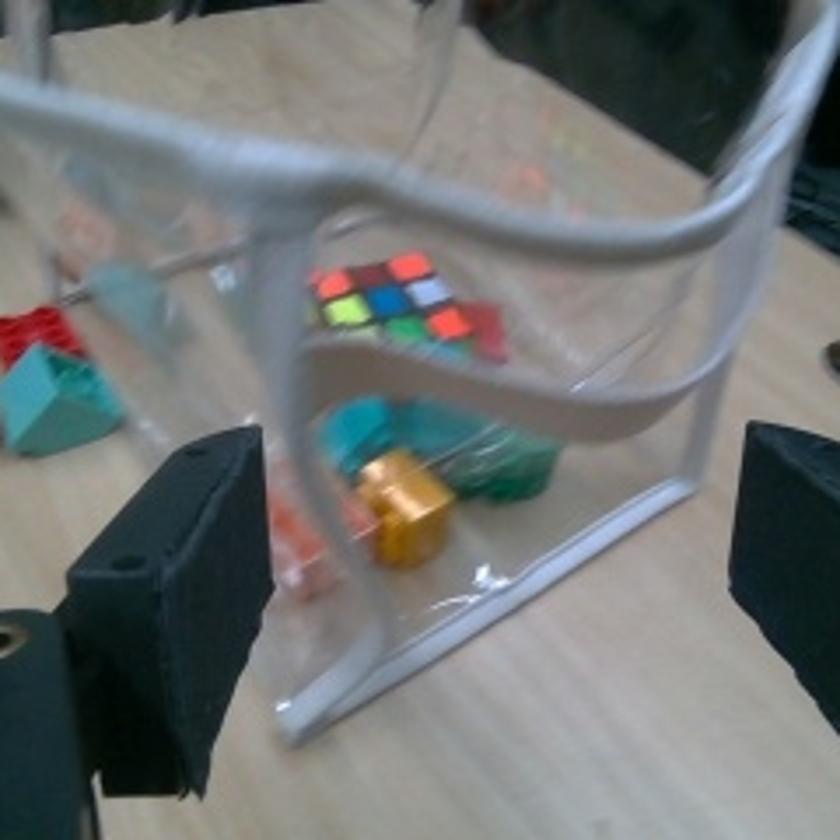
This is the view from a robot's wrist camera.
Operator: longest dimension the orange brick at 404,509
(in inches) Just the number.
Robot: 1.7
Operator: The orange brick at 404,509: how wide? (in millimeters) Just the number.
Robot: 29
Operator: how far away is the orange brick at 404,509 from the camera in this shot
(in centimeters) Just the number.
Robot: 26.8
